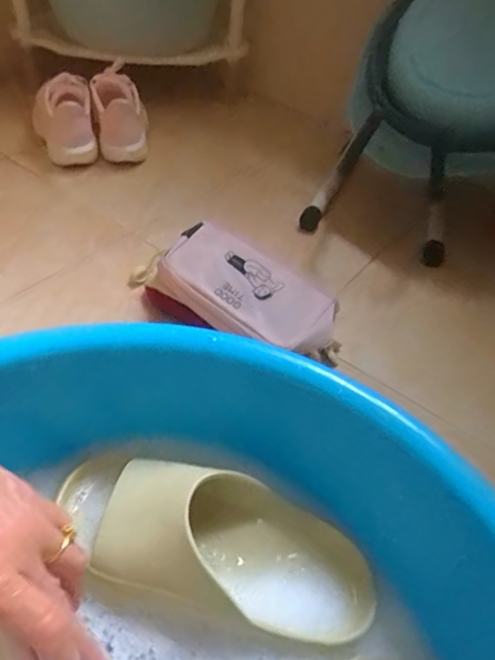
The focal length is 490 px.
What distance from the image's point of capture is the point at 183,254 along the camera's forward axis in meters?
0.599

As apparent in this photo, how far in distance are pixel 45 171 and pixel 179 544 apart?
70.9cm

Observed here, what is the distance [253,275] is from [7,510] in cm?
38.3

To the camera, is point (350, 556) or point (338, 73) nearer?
point (350, 556)

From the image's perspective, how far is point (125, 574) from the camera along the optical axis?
1.033 feet

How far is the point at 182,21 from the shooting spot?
0.951 m

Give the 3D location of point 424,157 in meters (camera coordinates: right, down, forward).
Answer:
(0.254, -0.249, 0.701)

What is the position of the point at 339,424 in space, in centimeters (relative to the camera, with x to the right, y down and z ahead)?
(6.4, 6.6, 34.1)

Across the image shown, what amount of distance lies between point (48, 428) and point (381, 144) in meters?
0.628

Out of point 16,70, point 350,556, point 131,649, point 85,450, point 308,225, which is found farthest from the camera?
point 16,70

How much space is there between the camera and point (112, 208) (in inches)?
29.34

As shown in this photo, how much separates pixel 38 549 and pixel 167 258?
0.397 meters

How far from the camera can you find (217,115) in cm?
113.9

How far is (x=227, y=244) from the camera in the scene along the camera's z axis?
1.953ft

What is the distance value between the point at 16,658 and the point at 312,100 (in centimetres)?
100.4

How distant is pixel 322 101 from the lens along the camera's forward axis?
94.5 centimetres

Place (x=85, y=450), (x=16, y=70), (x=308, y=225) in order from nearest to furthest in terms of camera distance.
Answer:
(x=85, y=450) < (x=308, y=225) < (x=16, y=70)

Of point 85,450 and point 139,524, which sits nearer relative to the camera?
point 139,524

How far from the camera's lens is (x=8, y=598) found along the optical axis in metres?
0.228

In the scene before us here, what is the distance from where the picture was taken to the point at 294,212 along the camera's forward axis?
0.852 metres

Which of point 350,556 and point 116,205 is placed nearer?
point 350,556

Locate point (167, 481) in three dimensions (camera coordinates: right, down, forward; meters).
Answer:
(-0.056, 0.106, 0.342)

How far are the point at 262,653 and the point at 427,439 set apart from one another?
17.0 cm
